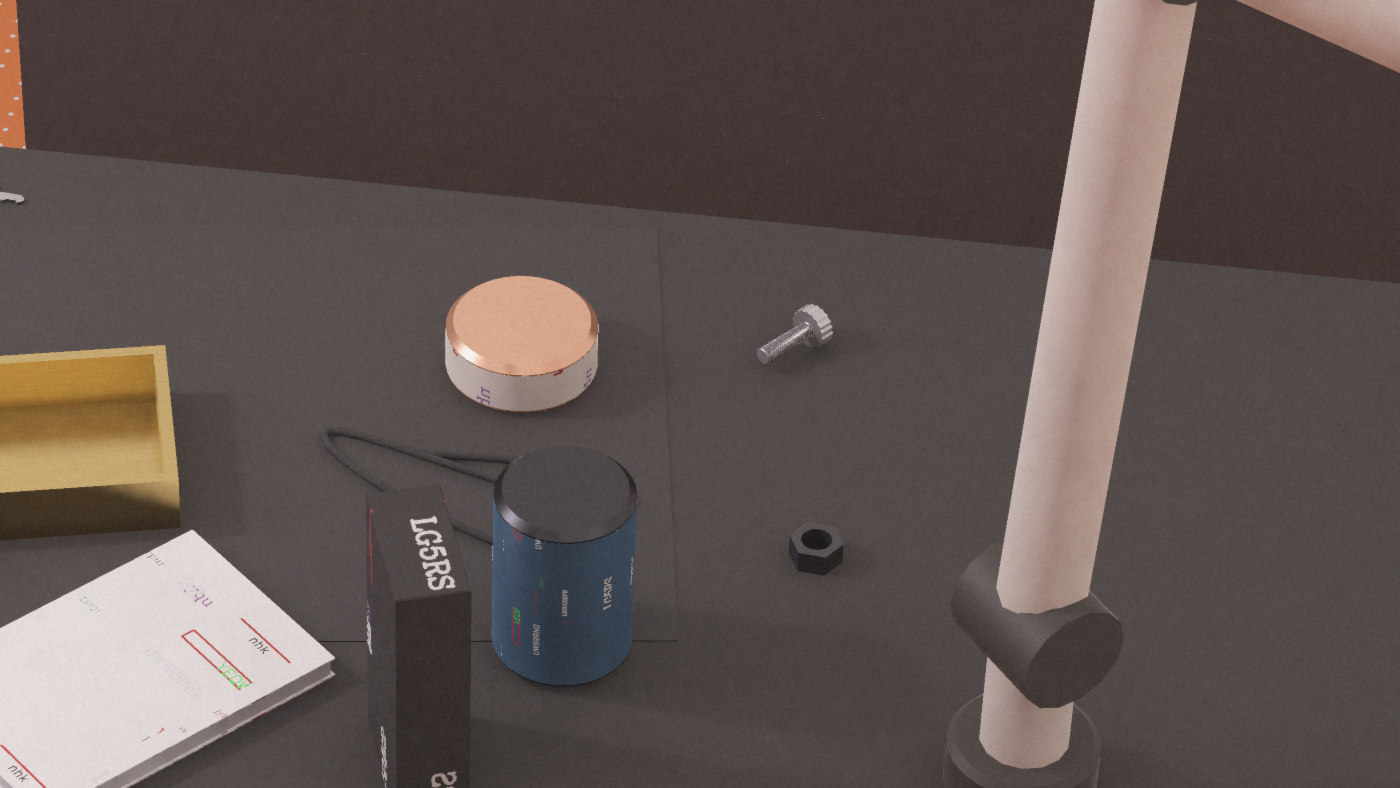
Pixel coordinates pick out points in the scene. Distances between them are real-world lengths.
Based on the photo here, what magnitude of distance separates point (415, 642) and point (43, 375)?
0.396 m

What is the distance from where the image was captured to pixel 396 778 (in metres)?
2.571

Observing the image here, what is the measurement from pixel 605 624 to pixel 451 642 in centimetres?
15.3

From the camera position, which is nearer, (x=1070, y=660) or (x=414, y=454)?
(x=1070, y=660)

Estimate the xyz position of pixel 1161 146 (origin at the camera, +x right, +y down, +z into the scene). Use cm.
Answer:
(21.2, -11.4, 235.4)

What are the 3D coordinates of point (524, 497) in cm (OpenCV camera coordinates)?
(-9.0, 5.3, 262.3)

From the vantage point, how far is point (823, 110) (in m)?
3.236

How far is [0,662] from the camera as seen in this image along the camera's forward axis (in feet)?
8.717

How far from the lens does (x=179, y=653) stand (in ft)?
8.749

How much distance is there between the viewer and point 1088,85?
2.341 metres

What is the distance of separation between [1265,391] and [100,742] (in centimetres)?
70.1

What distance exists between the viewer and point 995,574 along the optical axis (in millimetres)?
2547

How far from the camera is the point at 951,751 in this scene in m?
2.606

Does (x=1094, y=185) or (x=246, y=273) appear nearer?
(x=1094, y=185)

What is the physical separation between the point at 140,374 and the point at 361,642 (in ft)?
0.752

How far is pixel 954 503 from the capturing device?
2.797 metres

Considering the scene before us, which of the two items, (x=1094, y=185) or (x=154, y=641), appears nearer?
(x=1094, y=185)
